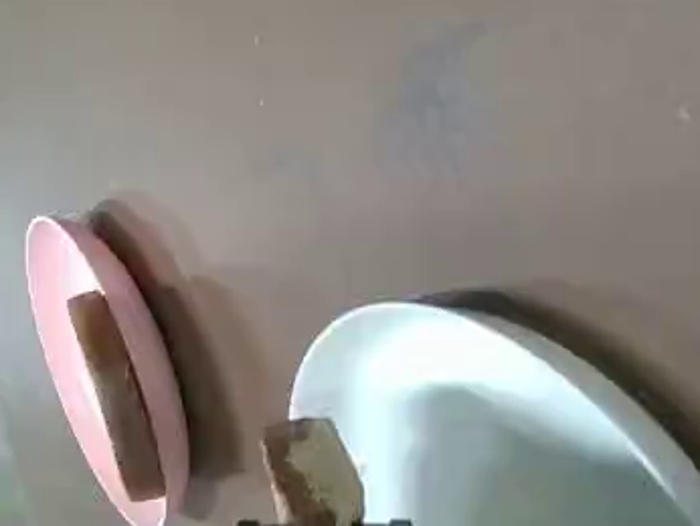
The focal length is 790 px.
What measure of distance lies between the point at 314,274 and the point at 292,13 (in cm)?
8.7

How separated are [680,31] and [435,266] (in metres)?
0.10

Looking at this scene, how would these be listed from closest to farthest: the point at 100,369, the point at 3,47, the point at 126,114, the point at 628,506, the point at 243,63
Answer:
the point at 628,506 < the point at 243,63 < the point at 100,369 < the point at 126,114 < the point at 3,47

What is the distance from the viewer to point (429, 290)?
227 millimetres

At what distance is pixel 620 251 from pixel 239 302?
0.20 metres

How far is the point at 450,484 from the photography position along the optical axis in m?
0.24

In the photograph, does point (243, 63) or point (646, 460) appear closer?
point (646, 460)

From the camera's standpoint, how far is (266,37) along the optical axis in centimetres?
26.3

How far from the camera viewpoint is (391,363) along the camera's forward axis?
0.23 metres

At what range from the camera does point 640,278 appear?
0.17 meters

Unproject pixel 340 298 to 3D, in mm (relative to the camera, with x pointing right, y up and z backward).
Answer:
(-3, -12, -268)

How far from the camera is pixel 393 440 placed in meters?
0.25

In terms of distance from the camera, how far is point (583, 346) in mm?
185

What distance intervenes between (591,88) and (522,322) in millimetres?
62

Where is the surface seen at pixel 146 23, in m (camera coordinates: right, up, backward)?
(-0.084, 0.099, -0.335)

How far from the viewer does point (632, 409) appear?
0.16 m

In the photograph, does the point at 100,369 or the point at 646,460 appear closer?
the point at 646,460

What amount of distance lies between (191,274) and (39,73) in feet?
0.63

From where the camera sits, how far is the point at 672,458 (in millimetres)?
154

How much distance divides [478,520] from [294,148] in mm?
134

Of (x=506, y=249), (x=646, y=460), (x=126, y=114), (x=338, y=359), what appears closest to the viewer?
(x=646, y=460)

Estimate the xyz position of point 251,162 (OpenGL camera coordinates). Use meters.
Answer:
(-0.036, 0.037, -0.294)
